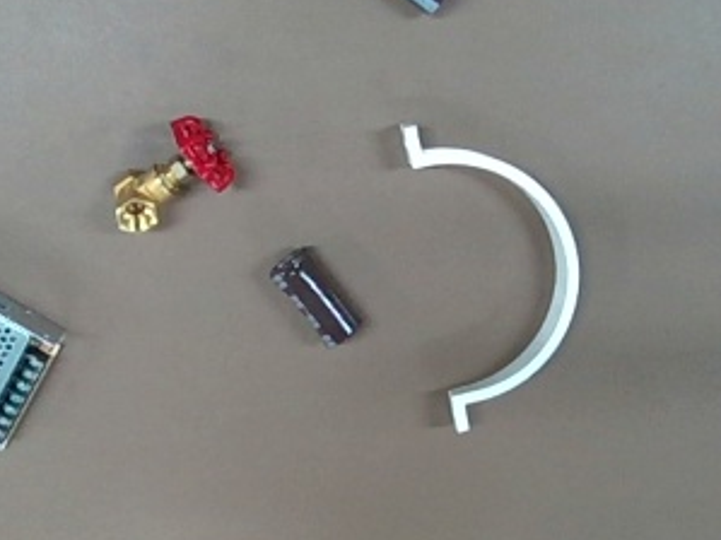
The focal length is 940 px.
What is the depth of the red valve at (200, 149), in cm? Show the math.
True span ≈ 4.8 cm
Endpoints: (179, 119), (226, 186)
Span in pixels = √((226 − 179)² + (186 − 119)²) = 82 px
Depth = focal length × true span / span in pixels = 940 × 4.8 / 82 = 55.0 cm
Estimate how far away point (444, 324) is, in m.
0.611
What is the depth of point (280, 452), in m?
0.634
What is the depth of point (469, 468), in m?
0.634
